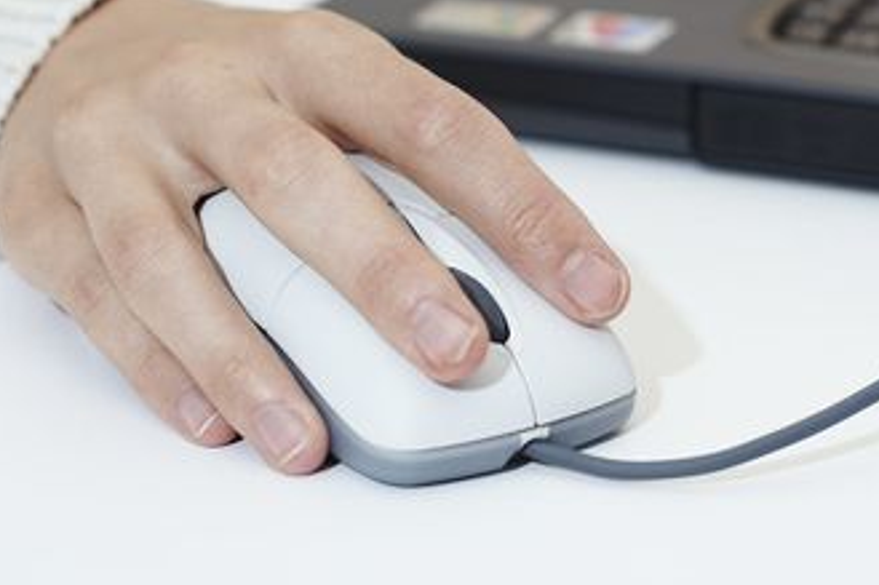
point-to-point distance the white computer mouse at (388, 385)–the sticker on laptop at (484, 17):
0.21 m
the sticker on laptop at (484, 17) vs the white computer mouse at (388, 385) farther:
the sticker on laptop
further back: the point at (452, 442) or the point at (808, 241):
the point at (808, 241)
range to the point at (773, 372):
0.68 m
